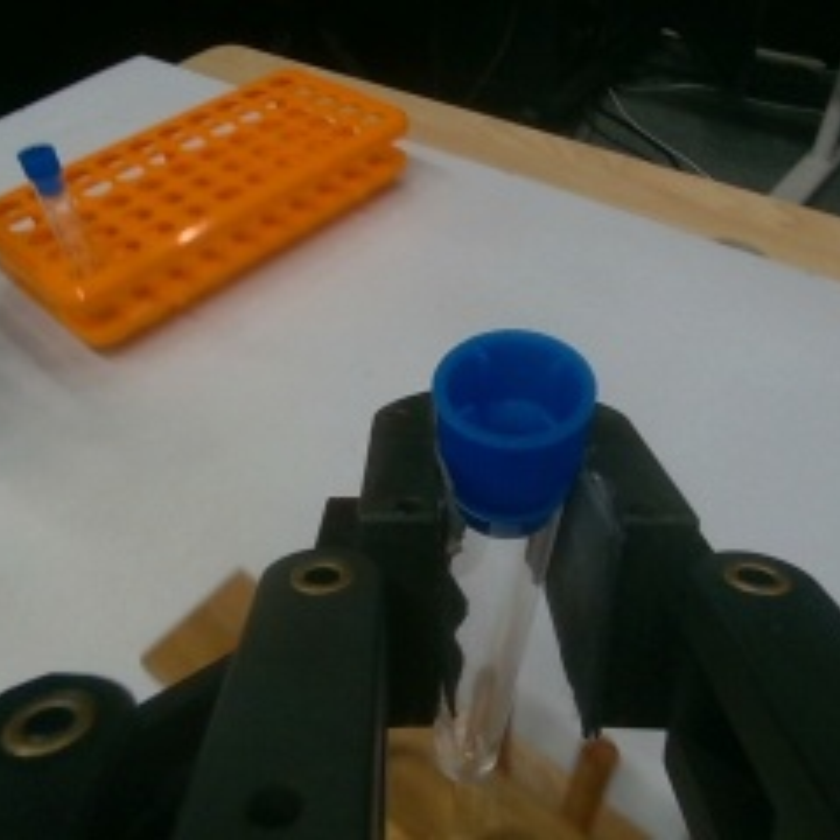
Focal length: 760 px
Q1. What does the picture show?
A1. A black gripper holds a clear tube with a blue cap over a white-covered table, with an orange rack holding another blue-capped tube in the background.

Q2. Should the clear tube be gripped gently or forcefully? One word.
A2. Gently

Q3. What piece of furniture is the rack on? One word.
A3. Table

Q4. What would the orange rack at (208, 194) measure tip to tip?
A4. My estimate is 24.5 centimetres.

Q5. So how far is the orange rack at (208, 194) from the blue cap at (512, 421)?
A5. The distance is about 38.1 centimetres.

